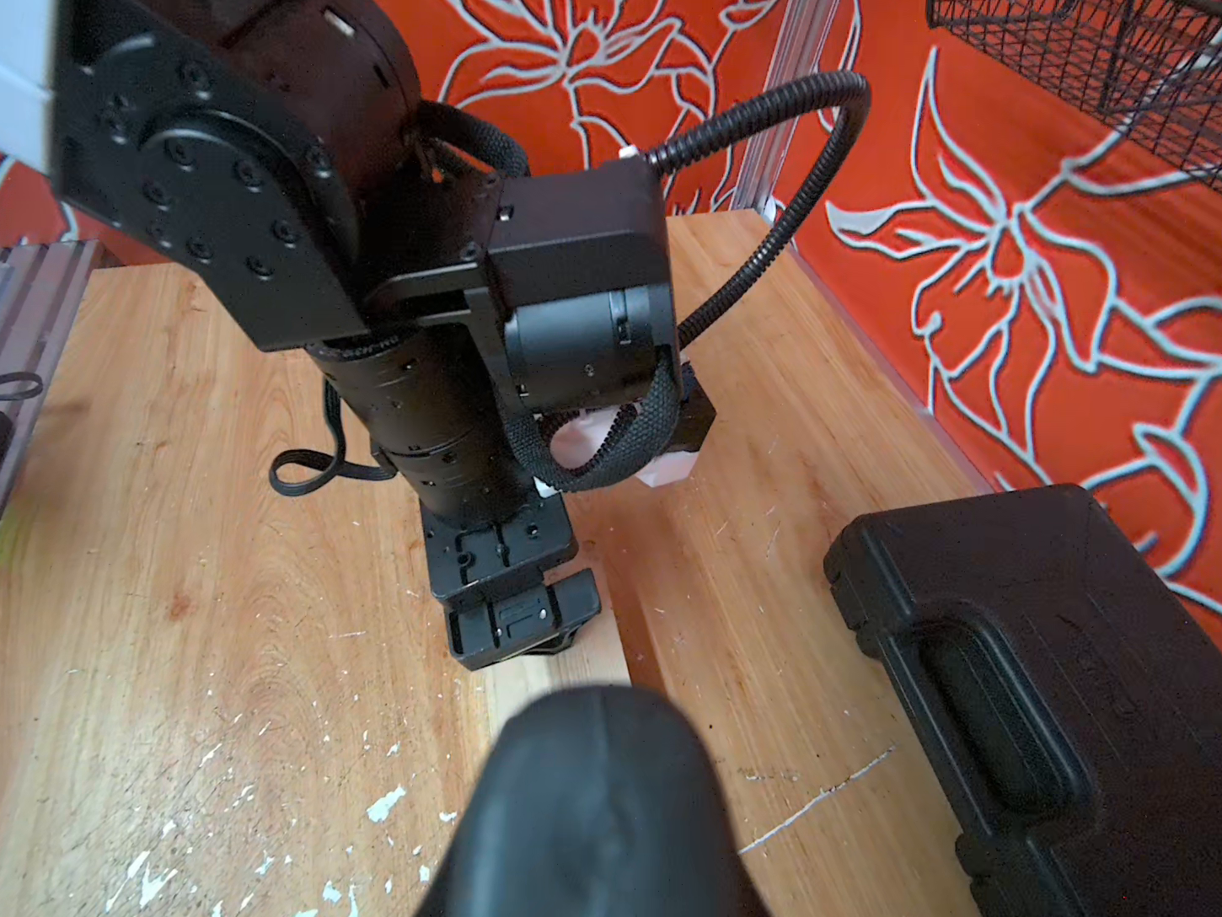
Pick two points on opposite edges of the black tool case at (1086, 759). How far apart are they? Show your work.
True span ~ 19.5 cm
Edge pixels: (961, 863), (1218, 650)
Apparent span = sqrt((1218 - 961)**2 + (863 - 650)**2) = 334 px
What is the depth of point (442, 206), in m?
0.170
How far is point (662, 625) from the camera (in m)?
0.378
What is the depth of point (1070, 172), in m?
0.410
